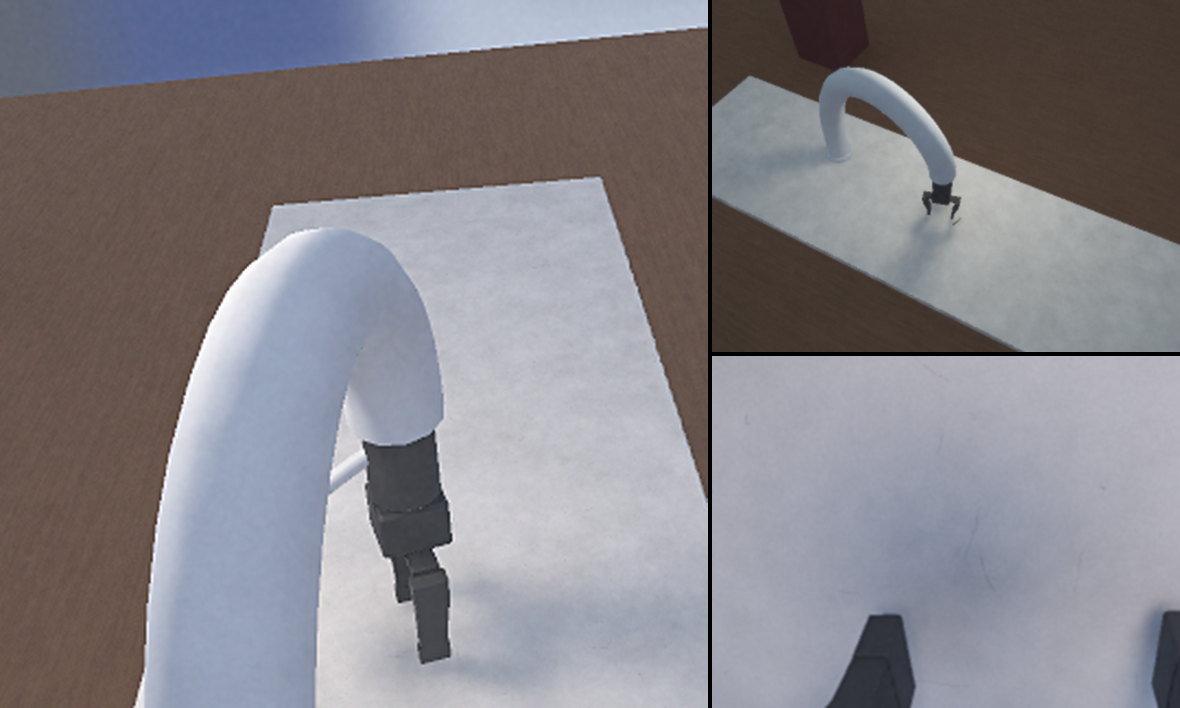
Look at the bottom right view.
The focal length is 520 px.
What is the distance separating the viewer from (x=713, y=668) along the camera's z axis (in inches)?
6.60

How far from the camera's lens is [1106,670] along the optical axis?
14.2 centimetres

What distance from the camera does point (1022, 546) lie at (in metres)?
0.129

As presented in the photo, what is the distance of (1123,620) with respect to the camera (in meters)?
0.134

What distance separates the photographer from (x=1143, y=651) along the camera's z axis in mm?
137

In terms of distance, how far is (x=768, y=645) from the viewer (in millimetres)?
158
